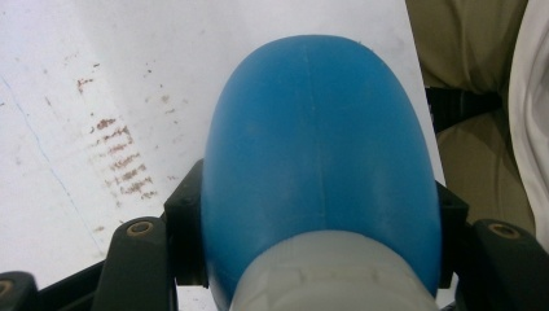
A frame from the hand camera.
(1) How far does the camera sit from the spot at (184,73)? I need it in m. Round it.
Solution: The depth is 0.22 m.
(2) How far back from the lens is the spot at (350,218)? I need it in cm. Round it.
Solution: 7 cm, roughly.
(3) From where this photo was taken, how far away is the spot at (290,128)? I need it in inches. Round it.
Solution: 3 in from the camera.
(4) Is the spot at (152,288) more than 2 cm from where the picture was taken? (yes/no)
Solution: Yes
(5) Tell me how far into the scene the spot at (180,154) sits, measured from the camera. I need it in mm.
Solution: Maybe 231 mm.
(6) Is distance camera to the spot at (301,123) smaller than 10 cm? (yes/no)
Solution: Yes
